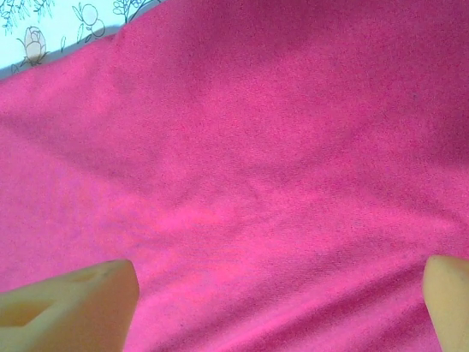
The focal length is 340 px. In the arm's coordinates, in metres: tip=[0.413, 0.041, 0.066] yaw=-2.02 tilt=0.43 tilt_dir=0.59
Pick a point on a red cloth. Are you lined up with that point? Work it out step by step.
Red cloth: at (320, 121)
Where the gripper would land: (324, 204)
Offset right in the picture ≈ -0.002 m
Offset up in the picture ≈ 0.036 m
Picture right, in the arm's axes = (cos(yaw), sin(yaw)) = (cos(-2.02), sin(-2.02)) = (-0.434, -0.901)
Picture up, in the arm's axes = (-sin(yaw), cos(yaw)) = (0.901, -0.434)
Move = offset right * picture right + offset up * picture up = -0.002 * (-0.434, -0.901) + 0.036 * (0.901, -0.434) = (0.033, -0.014) m
Target = tip + move = (0.413, 0.041) + (0.033, -0.014) = (0.446, 0.027) m
Length of the move = sqrt(0.033^2 + (-0.014)^2) = 0.036 m
Lined up (within 0.02 m)? 0.036 >= 0.02, so no
